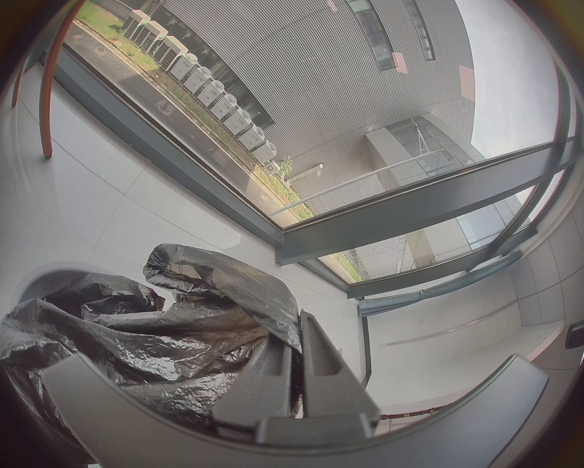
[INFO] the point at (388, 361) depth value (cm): 185.6
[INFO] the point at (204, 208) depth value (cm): 49.7
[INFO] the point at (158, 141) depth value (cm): 32.7
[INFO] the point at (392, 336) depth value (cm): 202.2
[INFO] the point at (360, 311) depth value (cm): 223.0
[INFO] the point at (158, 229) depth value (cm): 34.4
